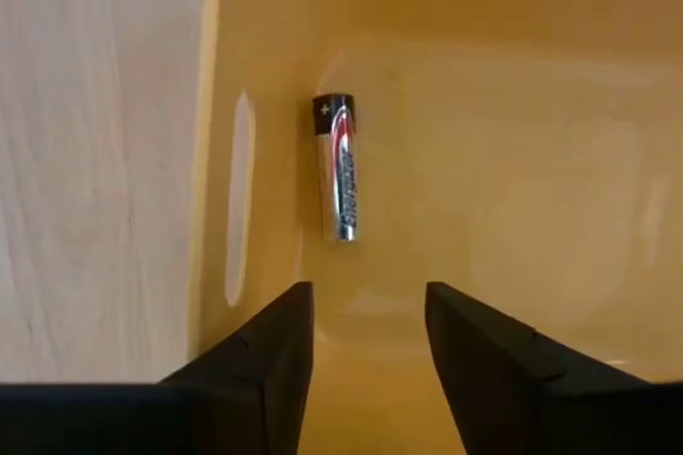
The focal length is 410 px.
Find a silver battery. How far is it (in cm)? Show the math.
Pixel: (333, 106)
Opposite edges: (333, 93), (338, 239)
Apparent size = √((338 − 333)² + (239 − 93)²) = 146 px
Actual size ≈ 5.0 cm
Distance from the camera = focal length × actual size / apparent size = 410 × 5.0 / 146 = 14.0 cm
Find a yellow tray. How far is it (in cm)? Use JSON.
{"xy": [547, 106], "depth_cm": 15.2}
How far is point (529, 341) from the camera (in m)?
0.073
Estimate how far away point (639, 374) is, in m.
0.171
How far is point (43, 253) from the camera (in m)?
0.150
